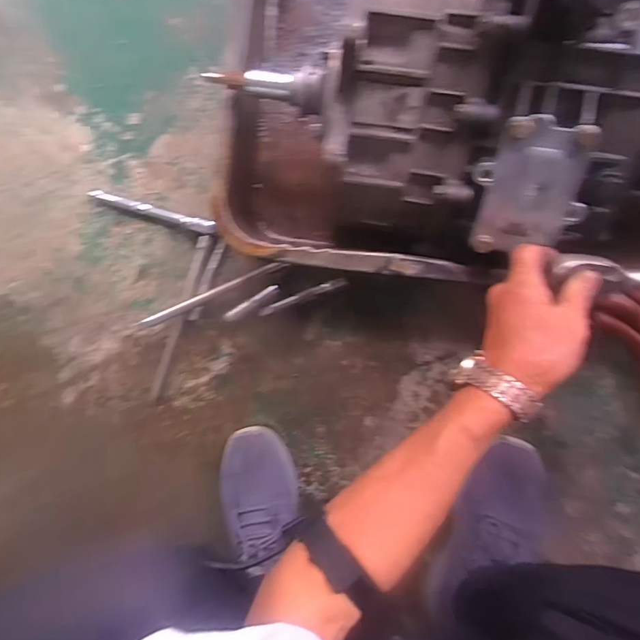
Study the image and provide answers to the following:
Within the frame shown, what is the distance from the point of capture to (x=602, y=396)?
0.574 meters

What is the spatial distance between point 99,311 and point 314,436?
358 millimetres

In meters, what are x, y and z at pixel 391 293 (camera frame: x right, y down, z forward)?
(0.096, -0.038, 0.586)

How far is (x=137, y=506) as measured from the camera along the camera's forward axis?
1.996ft

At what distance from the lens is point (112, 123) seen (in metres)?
0.578

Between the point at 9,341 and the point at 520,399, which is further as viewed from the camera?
the point at 9,341

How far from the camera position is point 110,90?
56.8 cm

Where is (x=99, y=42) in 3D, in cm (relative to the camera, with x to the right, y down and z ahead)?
(-30.3, -38.0, 55.8)

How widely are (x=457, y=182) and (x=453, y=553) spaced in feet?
1.441

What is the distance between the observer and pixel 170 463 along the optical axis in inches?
24.48

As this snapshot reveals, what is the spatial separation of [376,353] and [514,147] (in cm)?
30.6

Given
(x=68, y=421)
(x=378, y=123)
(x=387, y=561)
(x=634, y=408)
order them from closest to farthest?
1. (x=387, y=561)
2. (x=378, y=123)
3. (x=634, y=408)
4. (x=68, y=421)

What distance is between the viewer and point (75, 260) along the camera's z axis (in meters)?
0.598

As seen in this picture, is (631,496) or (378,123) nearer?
(378,123)

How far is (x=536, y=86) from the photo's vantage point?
36.6 centimetres

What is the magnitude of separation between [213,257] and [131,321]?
6.06 inches

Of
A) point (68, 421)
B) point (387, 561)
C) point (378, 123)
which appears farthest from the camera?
point (68, 421)

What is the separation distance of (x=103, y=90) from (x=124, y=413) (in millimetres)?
455

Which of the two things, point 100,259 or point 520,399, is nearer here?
point 520,399

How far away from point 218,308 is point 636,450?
565 mm

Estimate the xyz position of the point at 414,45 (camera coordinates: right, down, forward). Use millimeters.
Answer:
(83, -241, 370)

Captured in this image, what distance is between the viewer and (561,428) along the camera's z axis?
1.886 feet

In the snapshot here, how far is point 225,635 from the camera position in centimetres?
26.4
